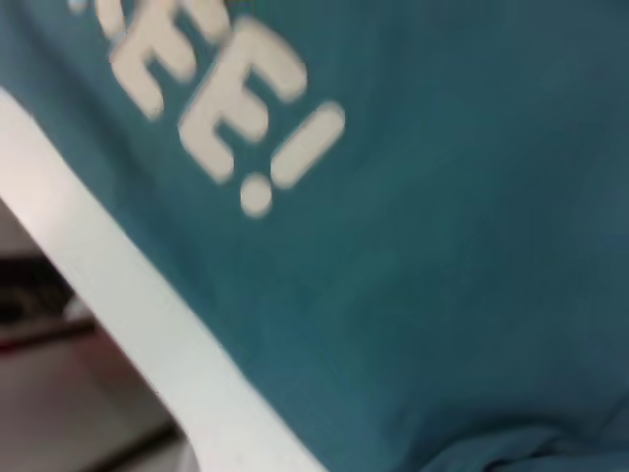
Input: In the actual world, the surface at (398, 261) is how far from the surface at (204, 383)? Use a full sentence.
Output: The 3D distance between the surface at (398, 261) and the surface at (204, 383) comes to 3.8 inches.
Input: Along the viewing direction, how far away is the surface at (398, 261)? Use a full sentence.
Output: The distance from the camera to the surface at (398, 261) comes out to 8.5 inches.
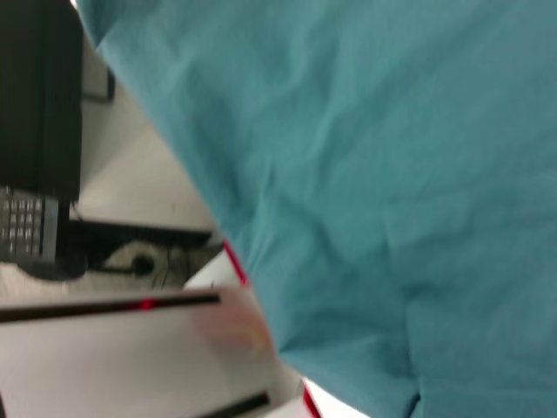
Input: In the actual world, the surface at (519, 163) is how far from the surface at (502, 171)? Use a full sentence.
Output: The 3D distance between the surface at (519, 163) and the surface at (502, 171) comes to 0.3 inches.
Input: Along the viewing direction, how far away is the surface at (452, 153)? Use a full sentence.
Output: The distance from the camera to the surface at (452, 153) comes out to 10.4 inches.
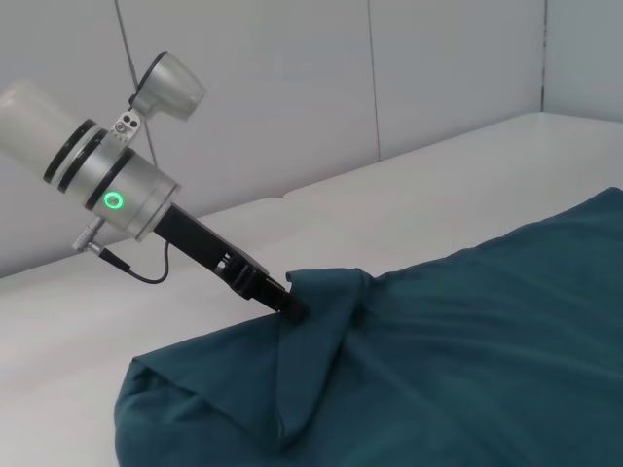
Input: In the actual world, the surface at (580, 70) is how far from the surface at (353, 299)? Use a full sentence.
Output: The 3D distance between the surface at (580, 70) and the surface at (353, 299) comes to 29.5 inches.
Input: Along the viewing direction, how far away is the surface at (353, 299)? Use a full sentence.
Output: The distance from the camera to the surface at (353, 299) comes out to 21.7 inches.
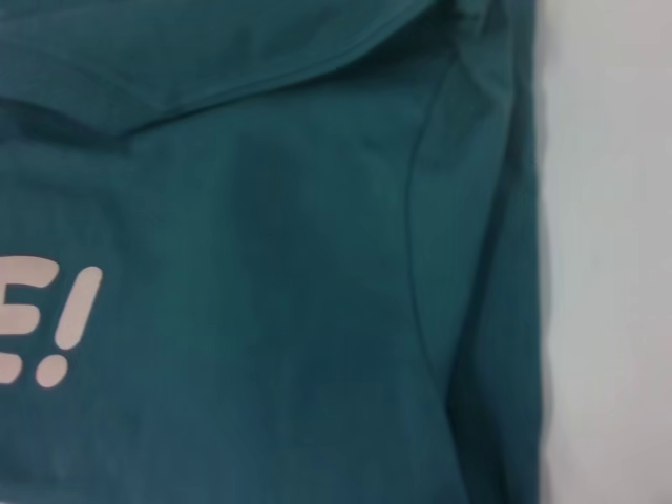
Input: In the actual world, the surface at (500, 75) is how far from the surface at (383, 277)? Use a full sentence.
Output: The 3D distance between the surface at (500, 75) and the surface at (383, 277) comes to 3.9 inches.
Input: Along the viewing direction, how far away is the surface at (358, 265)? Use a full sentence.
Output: The distance from the camera to the surface at (358, 265) comes out to 9.8 inches.
